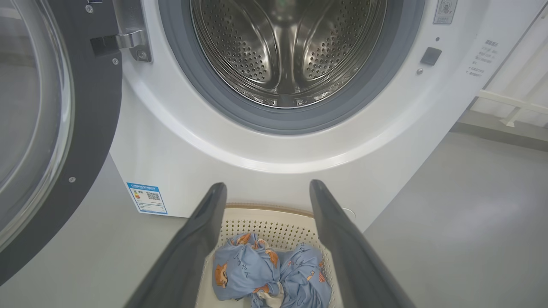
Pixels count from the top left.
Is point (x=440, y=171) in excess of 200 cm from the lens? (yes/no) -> no
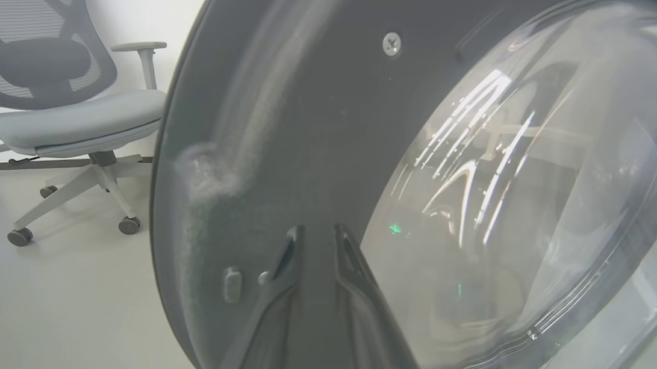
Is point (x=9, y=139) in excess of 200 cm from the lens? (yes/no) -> no
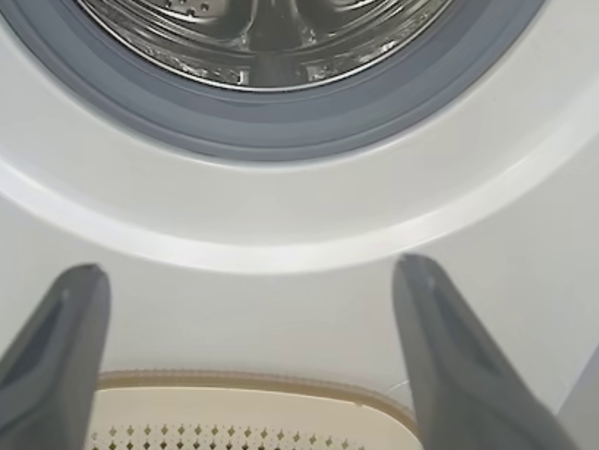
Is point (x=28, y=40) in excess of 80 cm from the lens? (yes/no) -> no
